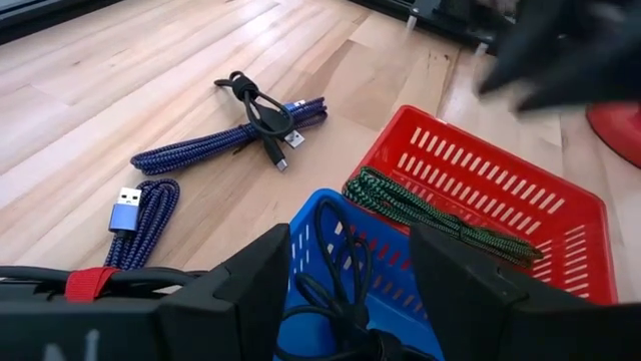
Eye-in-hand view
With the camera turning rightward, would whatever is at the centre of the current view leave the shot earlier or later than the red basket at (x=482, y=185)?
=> earlier
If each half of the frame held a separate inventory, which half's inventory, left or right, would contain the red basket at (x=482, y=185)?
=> right
